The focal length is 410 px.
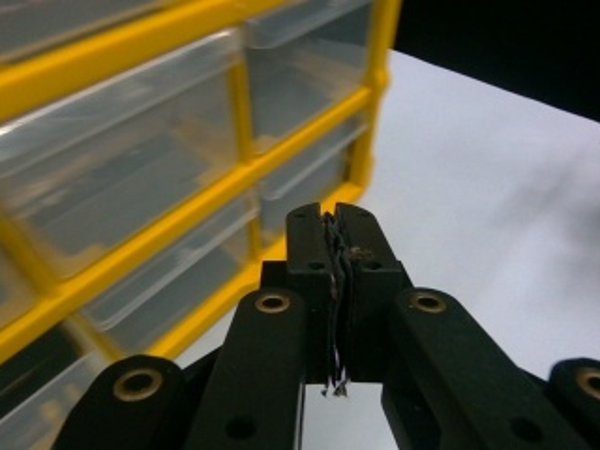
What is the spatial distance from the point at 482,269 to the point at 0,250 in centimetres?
32.7

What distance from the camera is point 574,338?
302 millimetres

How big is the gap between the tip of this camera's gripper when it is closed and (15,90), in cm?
10.7

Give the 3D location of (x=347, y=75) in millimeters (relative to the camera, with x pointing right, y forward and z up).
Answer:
(32, 275, 101)

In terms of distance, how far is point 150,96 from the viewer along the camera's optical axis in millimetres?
155

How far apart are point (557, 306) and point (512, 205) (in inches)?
4.26

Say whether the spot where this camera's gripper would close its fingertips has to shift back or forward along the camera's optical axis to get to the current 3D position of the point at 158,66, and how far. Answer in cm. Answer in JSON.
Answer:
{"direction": "forward", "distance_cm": 4.0}

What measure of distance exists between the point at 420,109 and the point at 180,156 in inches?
14.67

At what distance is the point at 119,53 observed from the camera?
0.141m

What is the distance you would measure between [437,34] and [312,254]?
621 millimetres

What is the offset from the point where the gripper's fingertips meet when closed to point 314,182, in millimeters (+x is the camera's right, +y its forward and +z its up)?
(4, 207, 40)

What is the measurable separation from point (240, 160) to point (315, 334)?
0.548 ft

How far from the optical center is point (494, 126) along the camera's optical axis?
1.550 feet

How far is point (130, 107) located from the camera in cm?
15.1

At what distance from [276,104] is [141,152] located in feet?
0.284

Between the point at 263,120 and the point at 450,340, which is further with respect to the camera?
the point at 263,120

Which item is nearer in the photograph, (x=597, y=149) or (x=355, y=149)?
(x=355, y=149)

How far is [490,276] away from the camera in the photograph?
1.100 feet

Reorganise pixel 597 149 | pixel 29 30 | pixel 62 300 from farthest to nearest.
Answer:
1. pixel 597 149
2. pixel 62 300
3. pixel 29 30

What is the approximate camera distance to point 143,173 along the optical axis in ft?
0.602

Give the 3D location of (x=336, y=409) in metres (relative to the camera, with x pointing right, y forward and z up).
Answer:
(0.023, 0.262, -0.119)

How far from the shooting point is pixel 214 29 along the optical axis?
167 mm

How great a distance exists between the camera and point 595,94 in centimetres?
53.4

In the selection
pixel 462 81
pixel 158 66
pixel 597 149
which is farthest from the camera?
pixel 462 81

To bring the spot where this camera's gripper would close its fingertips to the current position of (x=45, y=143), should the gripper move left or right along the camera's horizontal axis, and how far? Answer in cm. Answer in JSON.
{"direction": "left", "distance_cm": 9.2}

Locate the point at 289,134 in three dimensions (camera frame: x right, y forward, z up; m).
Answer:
(-0.007, 0.255, 0.057)

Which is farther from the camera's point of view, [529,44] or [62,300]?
[529,44]
